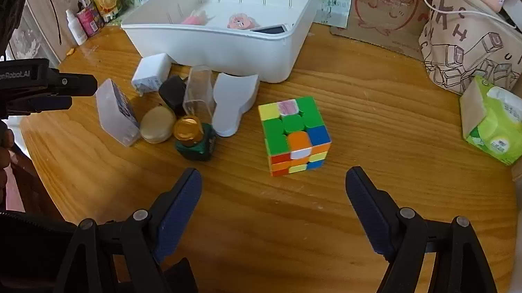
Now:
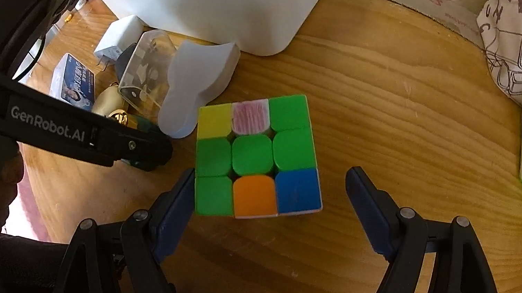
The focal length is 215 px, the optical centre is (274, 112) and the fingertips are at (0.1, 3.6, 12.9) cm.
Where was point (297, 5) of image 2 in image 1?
[294, 50]
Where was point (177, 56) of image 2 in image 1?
[218, 83]
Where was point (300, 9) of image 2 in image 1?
[295, 52]
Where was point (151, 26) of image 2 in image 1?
[177, 62]
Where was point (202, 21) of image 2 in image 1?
[227, 60]
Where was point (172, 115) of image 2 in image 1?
[223, 121]
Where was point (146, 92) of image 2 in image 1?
[202, 107]
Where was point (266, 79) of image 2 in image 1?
[277, 96]
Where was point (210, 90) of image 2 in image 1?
[246, 105]
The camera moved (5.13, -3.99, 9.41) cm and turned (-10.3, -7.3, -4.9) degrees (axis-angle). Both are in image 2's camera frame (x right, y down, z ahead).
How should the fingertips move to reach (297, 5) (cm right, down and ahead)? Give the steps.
Match in image 1: (294, 50)
Lens distortion: noticeable, but triangulation still works here
Corrected for the turn = (294, 50) rotated by (10.3, 7.3, 4.9) degrees = (332, 7)
Shift in x = 332 - 297 = 35 px
Pixels from centre = 332 - 274 = 58 px
Depth = (focal length · move right - pixels from centre · move ahead) / shift = (215 · 5.13 - 58 · 9.41) / 35 = (1102.95 - 545.78) / 35 = 557.17 / 35 = 15.9 cm
Right of the camera ≈ 1.8 cm
Down from the camera ≈ -8.8 cm
Offset = (right, down, depth) - fingertips = (1.8, -8.8, 15.9) - (0.1, 3.6, 12.9) = (1.7, -12.4, 3.0) cm
Between the fingers? no
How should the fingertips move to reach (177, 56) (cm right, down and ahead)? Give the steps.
Match in image 1: (218, 83)
Lens distortion: too large to triangulate
Depth ≈ 16.6 cm
Right of the camera ≈ -8.4 cm
Down from the camera ≈ -4.8 cm
Offset = (right, down, depth) - fingertips = (-8.4, -4.8, 16.6) - (0.1, 3.6, 12.9) = (-8.5, -8.4, 3.7) cm
Between the fingers? no
